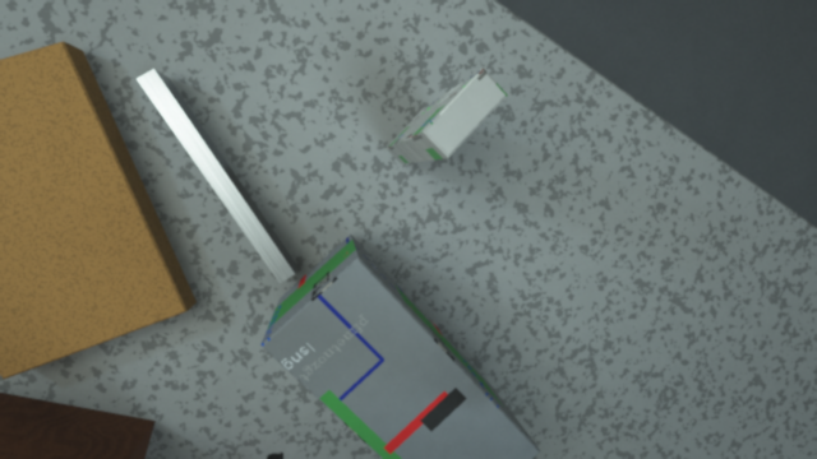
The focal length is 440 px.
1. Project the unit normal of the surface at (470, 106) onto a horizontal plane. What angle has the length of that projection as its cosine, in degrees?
90
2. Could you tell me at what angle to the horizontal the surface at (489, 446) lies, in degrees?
0
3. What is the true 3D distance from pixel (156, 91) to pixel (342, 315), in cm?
12.8
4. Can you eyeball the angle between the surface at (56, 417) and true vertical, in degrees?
0
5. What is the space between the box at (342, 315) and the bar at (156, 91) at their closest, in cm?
0.6
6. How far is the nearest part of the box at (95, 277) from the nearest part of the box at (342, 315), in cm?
4.0
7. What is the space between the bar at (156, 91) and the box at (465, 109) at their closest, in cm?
7.1
